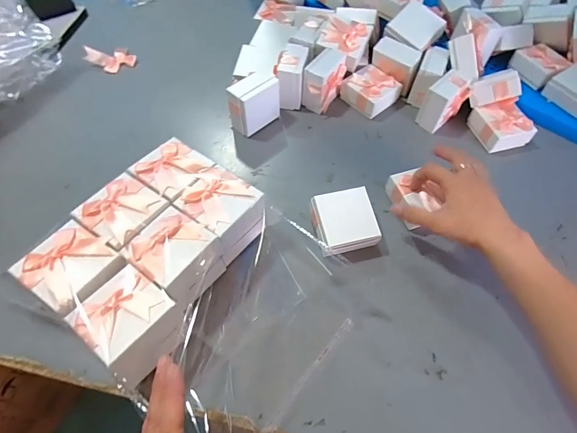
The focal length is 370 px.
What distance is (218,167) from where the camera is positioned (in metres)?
0.434

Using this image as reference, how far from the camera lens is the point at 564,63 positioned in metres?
0.609

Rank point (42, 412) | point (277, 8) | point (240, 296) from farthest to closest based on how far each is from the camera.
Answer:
1. point (42, 412)
2. point (277, 8)
3. point (240, 296)

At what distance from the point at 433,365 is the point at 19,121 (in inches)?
26.31

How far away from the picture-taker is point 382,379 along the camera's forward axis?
0.385 metres

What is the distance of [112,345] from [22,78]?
505mm

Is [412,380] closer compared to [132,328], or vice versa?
[132,328]

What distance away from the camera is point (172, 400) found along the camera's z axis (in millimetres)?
274

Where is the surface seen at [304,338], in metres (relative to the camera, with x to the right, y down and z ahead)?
(0.018, 0.134, 0.406)

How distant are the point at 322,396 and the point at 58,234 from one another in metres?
0.306

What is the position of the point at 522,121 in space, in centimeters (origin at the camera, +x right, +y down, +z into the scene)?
(35.7, -14.4, 54.5)

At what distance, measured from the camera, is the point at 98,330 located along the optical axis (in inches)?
12.78

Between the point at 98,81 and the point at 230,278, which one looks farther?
the point at 98,81

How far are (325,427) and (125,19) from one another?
772 mm

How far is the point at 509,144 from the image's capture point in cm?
55.2

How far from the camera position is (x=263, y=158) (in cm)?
54.7

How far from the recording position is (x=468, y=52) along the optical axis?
558mm

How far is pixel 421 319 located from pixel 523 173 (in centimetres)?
30.9

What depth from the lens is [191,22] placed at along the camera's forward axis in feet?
2.346

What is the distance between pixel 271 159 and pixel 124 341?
12.39 inches

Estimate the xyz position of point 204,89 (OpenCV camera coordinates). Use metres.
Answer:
(-0.135, -0.207, 0.616)

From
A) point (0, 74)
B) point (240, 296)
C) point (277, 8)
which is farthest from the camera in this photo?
point (277, 8)

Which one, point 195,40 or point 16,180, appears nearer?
point 16,180
